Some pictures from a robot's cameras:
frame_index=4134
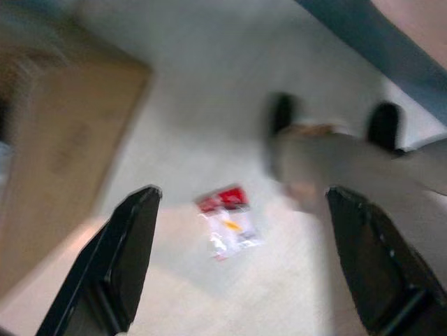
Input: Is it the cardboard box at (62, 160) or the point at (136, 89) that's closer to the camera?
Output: the cardboard box at (62, 160)
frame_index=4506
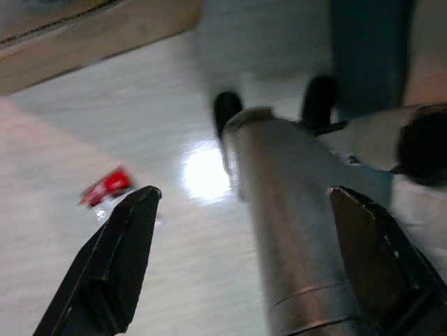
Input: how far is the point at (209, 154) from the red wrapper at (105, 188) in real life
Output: 233 millimetres
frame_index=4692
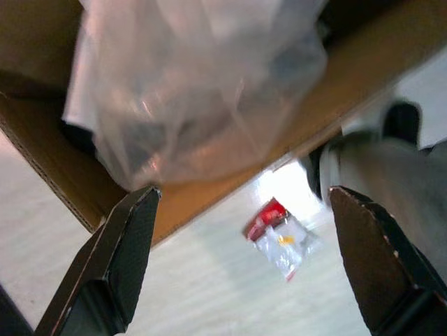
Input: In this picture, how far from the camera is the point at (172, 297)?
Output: 717 millimetres
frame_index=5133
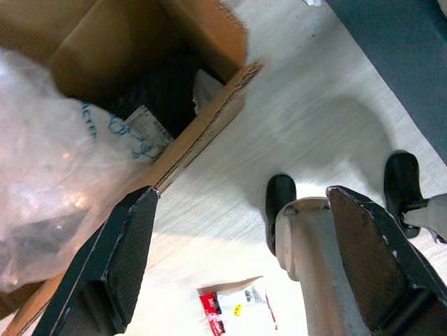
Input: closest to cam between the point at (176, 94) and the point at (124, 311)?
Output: the point at (124, 311)
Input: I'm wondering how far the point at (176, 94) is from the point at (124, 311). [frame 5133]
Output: 476 millimetres
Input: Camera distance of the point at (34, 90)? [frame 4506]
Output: 536 millimetres
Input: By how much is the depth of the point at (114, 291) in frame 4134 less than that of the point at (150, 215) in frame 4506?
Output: 30 millimetres
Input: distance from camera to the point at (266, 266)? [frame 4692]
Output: 688 millimetres
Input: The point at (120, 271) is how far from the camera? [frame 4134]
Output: 72 millimetres
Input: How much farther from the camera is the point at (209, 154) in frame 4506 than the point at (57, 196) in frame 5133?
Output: 352 millimetres
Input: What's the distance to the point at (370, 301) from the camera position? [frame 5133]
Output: 81 millimetres
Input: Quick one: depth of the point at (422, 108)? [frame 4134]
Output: 577 millimetres
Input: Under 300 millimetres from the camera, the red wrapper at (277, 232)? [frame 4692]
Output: no
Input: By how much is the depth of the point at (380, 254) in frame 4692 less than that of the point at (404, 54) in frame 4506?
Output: 336 millimetres
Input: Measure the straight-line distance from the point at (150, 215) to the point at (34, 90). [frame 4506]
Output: 574 millimetres
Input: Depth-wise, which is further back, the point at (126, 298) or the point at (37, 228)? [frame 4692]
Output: the point at (37, 228)
